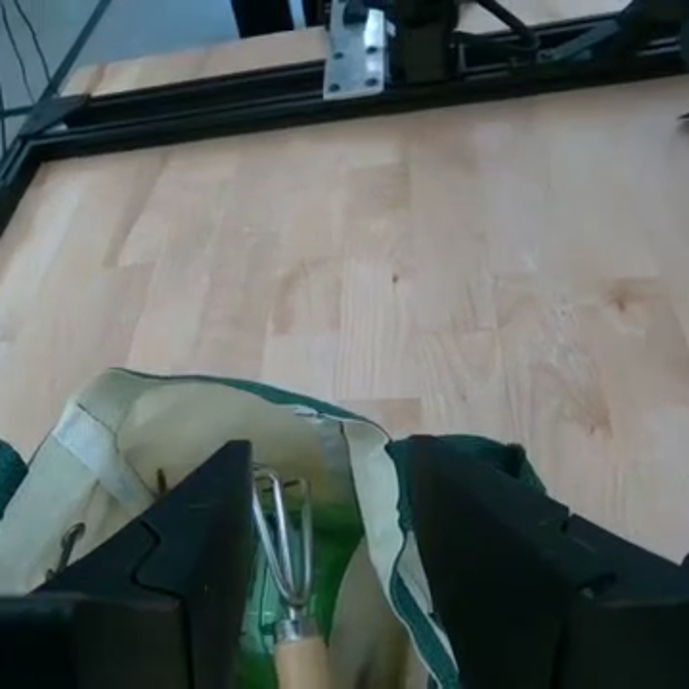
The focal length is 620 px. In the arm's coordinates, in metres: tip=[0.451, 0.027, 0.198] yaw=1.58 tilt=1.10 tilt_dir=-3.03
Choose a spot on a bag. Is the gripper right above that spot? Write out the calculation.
Bag: pixel (144, 423)
Where the gripper would land: (380, 662)
Error right in the image ≈ -0.073 m
Error up in the image ≈ 0.073 m
Image right, in the arm's axes = (cos(yaw), sin(yaw)) = (cos(1.58), sin(1.58)) = (-0.009, 1.000)
Image up, in the arm's axes = (-sin(yaw), cos(yaw)) = (-1.000, -0.009)
Move = error right × image right + error up × image up = -0.073 × (-0.009, 1.000) + 0.073 × (-1.000, -0.009) = (-0.072, -0.074) m
Goal = tip + move = (0.451, 0.027) + (-0.072, -0.074) = (0.379, -0.047) m
Length of the move = √((-0.072)² + (-0.074)²) = 0.103 m
Lined up (within 0.02 m)? 0.103 ≥ 0.02, so no
